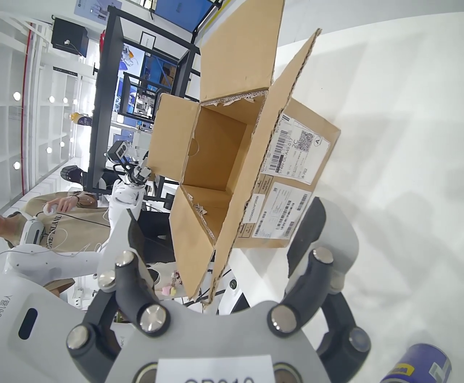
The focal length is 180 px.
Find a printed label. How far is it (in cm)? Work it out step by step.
Position in the image: (295, 155)
Edge pixels: (283, 177), (307, 127)
Apparent size = sqrt((307 - 283)**2 + (177 - 127)**2) = 55 px
Actual size ~ 8.1 cm
Depth = focal length * actual size / apparent size = 180 * 8.1 / 55 = 26.5 cm
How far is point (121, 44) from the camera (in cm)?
84.5
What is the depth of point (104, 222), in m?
0.978
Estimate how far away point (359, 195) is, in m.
0.247
